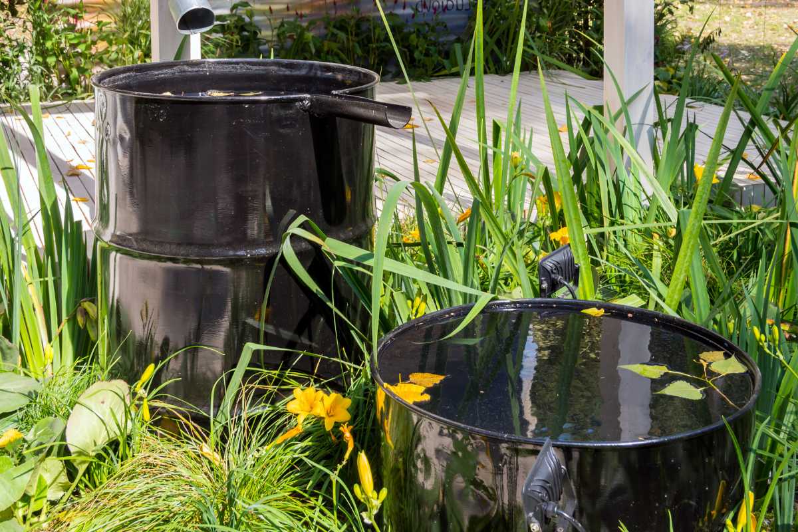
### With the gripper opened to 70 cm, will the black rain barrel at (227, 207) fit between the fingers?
yes

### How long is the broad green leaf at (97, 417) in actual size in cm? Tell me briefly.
16 cm end to end.

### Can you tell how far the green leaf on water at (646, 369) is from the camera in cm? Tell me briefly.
Maybe 205 cm.

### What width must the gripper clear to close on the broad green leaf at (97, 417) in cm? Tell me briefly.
Around 10 cm across.

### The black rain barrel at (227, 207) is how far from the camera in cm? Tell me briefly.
Estimated at 239 cm.

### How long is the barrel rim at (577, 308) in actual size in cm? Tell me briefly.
It measures roughly 62 cm.

